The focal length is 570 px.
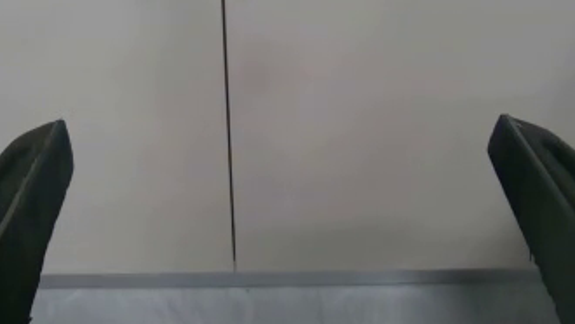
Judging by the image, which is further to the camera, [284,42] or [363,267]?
[363,267]

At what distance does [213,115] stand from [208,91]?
0.030 metres

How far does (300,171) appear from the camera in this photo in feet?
2.039

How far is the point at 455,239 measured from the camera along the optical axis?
0.729 m

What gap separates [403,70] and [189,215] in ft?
0.961

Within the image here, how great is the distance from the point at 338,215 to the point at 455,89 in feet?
0.674

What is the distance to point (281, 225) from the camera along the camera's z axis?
68.6 cm

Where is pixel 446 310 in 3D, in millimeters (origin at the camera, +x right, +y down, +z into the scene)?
(227, 216, 844)

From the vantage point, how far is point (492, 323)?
0.834 meters

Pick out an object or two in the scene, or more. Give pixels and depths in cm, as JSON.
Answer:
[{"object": "cabinet doors", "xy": [236, 53], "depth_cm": 50.7}]

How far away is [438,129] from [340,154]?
10.1 centimetres

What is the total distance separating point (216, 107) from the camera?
1.803 ft

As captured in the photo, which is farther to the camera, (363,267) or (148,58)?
(363,267)

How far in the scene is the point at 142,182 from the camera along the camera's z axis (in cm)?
61.5

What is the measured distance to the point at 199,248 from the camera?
707 millimetres

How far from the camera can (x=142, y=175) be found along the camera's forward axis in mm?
608

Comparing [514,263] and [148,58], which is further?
[514,263]

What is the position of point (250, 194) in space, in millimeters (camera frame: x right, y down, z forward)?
(-45, 36, 641)
